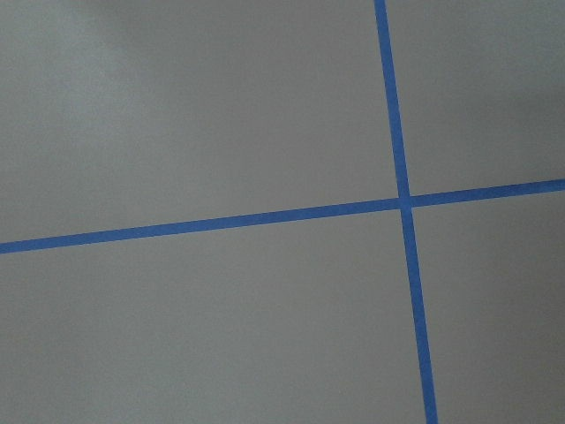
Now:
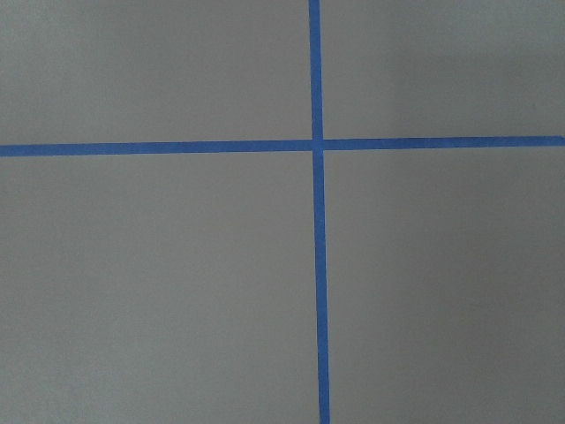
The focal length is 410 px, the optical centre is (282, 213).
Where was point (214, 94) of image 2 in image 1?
[295, 163]
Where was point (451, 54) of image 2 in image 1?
[538, 94]
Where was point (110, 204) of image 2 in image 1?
[205, 279]
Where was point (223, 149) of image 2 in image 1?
[309, 216]
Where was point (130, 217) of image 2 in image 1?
[224, 290]
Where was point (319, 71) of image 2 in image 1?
[399, 129]
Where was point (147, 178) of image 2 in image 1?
[238, 251]
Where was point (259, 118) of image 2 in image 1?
[342, 182]
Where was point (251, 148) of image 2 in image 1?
[336, 212]
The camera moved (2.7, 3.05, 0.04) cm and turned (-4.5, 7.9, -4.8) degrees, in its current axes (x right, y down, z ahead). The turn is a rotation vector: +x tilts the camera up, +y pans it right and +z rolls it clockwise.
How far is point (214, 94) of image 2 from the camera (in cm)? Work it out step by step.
Match in image 1: (295, 163)
Lens distortion: small
With the camera's turn undone = (295, 163) rotated by (4.5, -7.9, 4.8) degrees = (244, 129)
Parallax in y = 129 - 94 = 35 px
Pixels from centre = 129 - 213 = -84 px
Depth = (focal length * move down - pixels from centre * move ahead) / parallax = (410 * 3.05 - (-84) * 0.04) / 35 = (1250.5 - (-3.36)) / 35 = 1253.86 / 35 = 35.8 cm
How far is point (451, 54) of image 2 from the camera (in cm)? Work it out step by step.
Match in image 1: (538, 94)
Lens distortion: small
With the camera's turn undone = (538, 94) rotated by (4.5, -7.9, 4.8) degrees = (480, 87)
Parallax in y = 87 - 54 = 33 px
Pixels from centre = 87 - 213 = -126 px
Depth = (focal length * move down - pixels from centre * move ahead) / parallax = (410 * 3.05 - (-126) * 0.04) / 33 = (1250.5 - (-5.04)) / 33 = 1255.54 / 33 = 38.0 cm
